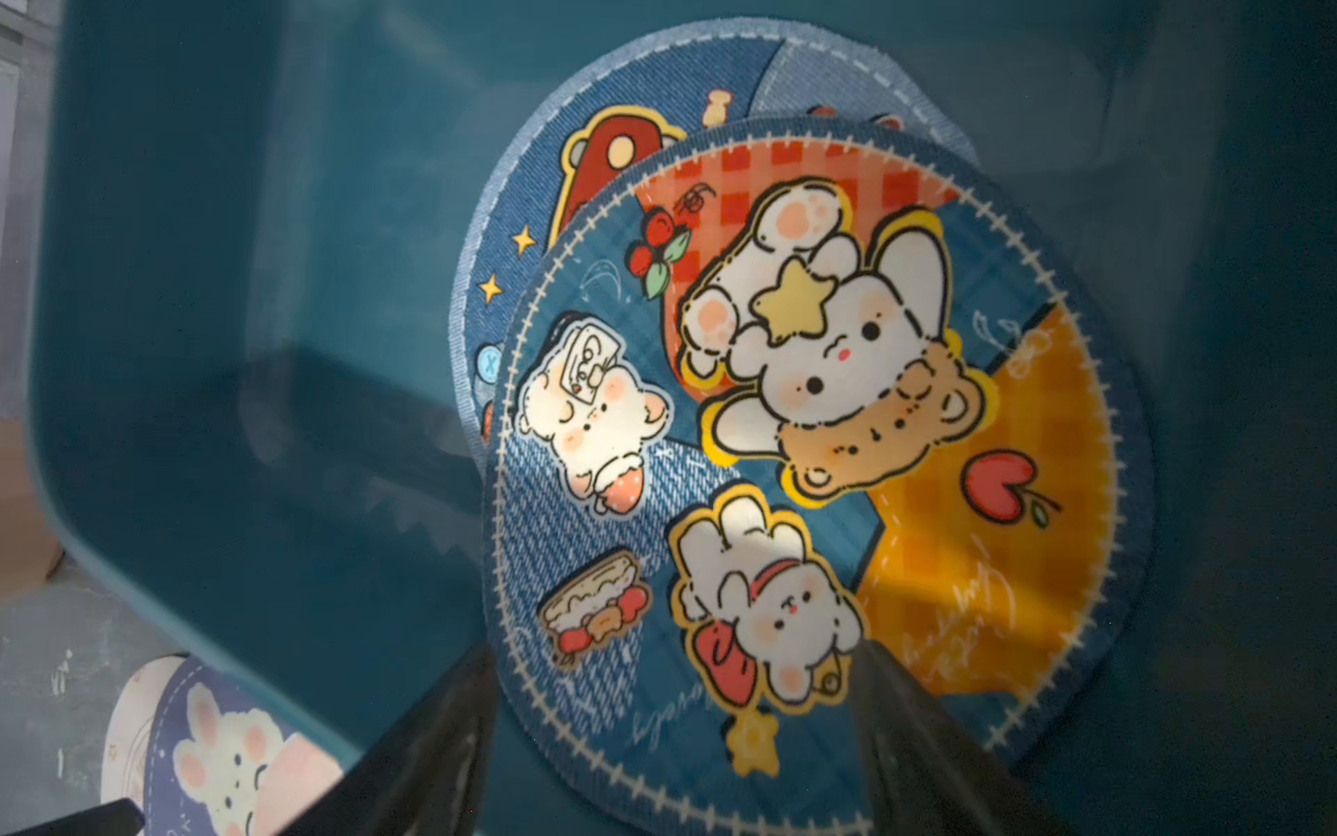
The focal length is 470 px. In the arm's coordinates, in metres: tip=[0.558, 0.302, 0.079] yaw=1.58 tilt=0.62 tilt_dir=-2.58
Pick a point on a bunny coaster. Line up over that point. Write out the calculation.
Bunny coaster: at (819, 439)
Spot straight below the gripper: (715, 616)
Gap right in the image ≈ 0.026 m
Gap up in the image ≈ 0.046 m
Image right, in the arm's axes = (cos(yaw), sin(yaw)) = (cos(1.58), sin(1.58)) = (-0.009, 1.000)
Image up, in the arm's axes = (-sin(yaw), cos(yaw)) = (-1.000, -0.009)
Move = gap right · image right + gap up · image up = 0.026 · (-0.009, 1.000) + 0.046 · (-1.000, -0.009) = (-0.046, 0.026) m
Target = tip + move = (0.558, 0.302) + (-0.046, 0.026) = (0.512, 0.328) m
Distance to move = √((-0.046)² + 0.026²) = 0.053 m
Lined up before the move (within 0.02 m)? 0.053 ≥ 0.02, so no
